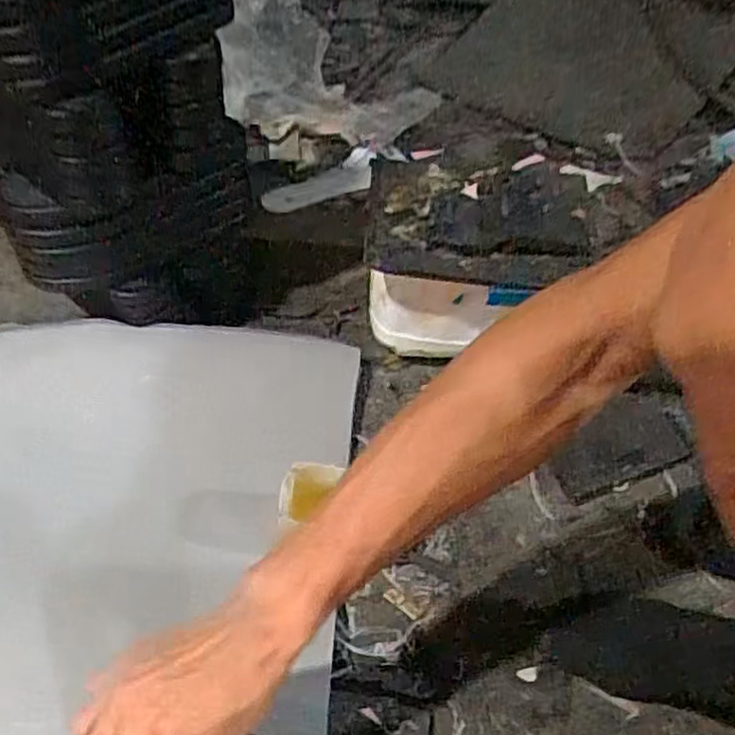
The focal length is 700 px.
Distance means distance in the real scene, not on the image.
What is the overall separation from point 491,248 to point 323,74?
2.262 ft

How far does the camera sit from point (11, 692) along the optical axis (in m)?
0.507

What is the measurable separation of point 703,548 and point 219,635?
490mm

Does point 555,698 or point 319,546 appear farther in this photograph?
point 555,698

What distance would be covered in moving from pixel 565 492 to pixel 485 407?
34.2cm

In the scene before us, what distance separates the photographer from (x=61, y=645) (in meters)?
0.541

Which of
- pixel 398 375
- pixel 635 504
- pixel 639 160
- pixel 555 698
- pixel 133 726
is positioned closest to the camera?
pixel 133 726

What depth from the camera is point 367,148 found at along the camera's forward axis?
1.148m

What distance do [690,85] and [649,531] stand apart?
78.0cm

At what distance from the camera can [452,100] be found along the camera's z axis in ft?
4.215

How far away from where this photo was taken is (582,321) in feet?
1.293

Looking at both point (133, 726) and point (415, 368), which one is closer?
point (133, 726)

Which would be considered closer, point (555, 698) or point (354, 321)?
point (555, 698)

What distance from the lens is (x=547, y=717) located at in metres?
0.538

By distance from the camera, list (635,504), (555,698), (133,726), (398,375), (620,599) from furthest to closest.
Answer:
(398,375), (635,504), (620,599), (555,698), (133,726)

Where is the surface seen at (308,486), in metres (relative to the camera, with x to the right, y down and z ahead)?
(-0.052, 0.110, 0.608)

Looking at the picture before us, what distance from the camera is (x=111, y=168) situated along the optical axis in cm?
77.9

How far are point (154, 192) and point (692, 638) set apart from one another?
28.12 inches

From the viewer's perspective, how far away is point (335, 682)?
0.542m

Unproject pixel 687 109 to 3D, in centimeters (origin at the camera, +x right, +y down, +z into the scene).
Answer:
(48.0, -36.9, 120.5)

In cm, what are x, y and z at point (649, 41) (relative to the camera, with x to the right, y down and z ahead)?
(38.5, -43.0, 111.7)

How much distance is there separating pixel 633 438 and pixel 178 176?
1.838 feet

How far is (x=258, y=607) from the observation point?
0.386 meters
